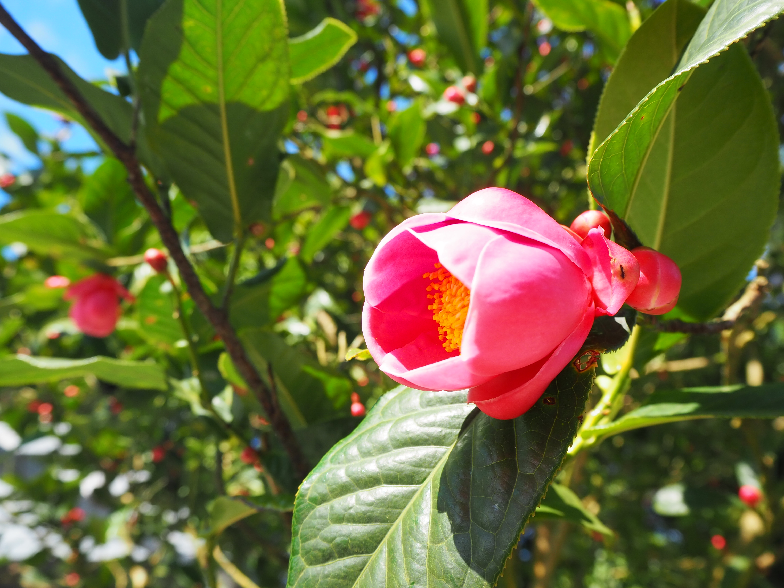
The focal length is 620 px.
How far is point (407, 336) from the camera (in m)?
0.144
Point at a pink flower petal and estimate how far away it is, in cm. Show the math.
Pixel: (521, 304)
Opposite edges: (478, 373), (556, 249)
Size in pixels = sqrt((556 - 478)**2 + (373 - 249)**2) = 146 px
Actual size ~ 2.6 cm
Depth = focal length * actual size / size in pixels = 620 * 2.6 / 146 = 11.0 cm
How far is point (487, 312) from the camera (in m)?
0.110
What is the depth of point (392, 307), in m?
0.144
